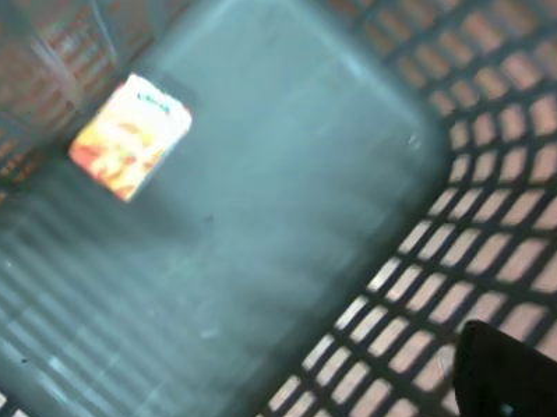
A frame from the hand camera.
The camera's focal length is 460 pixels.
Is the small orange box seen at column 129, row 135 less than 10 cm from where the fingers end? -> no
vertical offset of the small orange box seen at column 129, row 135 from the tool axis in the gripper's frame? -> 3.4 cm down
